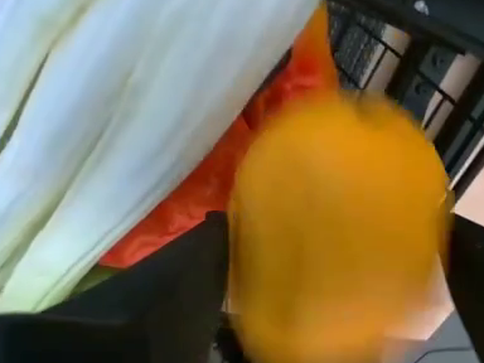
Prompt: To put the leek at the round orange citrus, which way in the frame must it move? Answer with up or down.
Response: down

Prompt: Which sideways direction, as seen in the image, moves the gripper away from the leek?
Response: right

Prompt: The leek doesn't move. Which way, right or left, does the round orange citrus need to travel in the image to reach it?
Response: left

